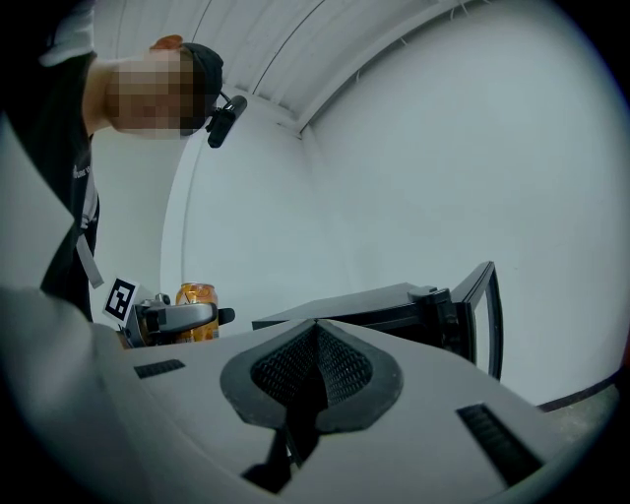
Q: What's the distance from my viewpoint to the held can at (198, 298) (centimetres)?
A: Maybe 16.7 centimetres.
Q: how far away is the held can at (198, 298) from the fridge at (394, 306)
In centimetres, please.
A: They're about 28.8 centimetres apart.
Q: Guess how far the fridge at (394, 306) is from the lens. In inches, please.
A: About 8.3 inches.
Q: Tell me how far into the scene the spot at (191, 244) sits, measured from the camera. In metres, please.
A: It's roughly 0.579 metres from the lens.
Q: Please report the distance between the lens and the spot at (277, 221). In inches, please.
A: It's roughly 36.7 inches from the lens.
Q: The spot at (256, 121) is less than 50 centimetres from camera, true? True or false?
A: False.
